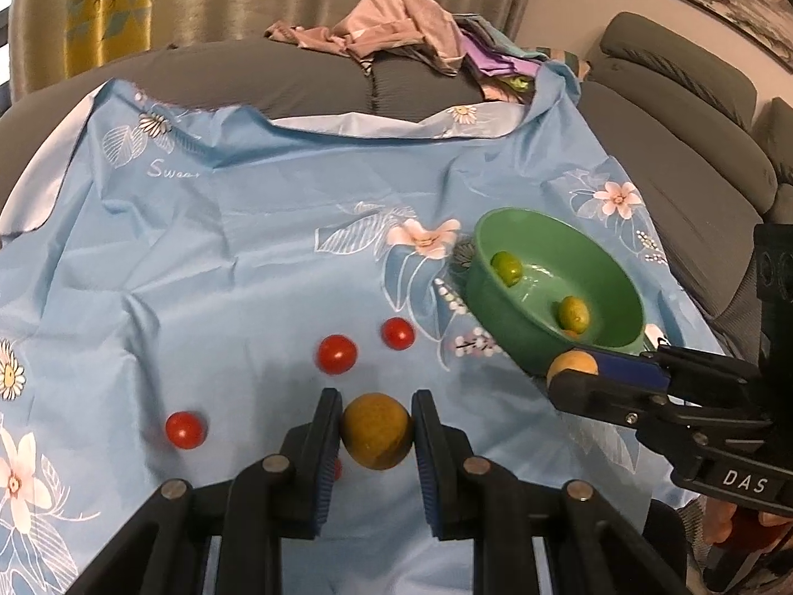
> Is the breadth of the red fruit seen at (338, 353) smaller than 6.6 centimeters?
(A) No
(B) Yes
B
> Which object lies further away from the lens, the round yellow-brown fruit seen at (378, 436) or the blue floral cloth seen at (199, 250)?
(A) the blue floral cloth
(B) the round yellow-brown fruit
A
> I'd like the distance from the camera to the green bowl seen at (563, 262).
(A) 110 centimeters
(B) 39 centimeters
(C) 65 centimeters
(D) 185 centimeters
B
